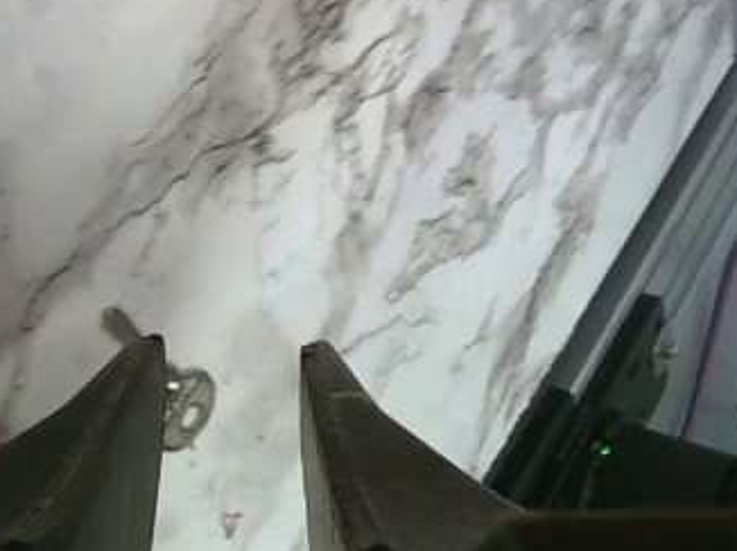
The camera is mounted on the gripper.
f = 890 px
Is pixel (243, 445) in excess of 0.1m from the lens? Yes
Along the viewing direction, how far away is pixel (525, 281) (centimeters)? 34.5
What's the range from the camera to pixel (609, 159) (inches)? 15.5
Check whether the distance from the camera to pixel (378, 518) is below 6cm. No
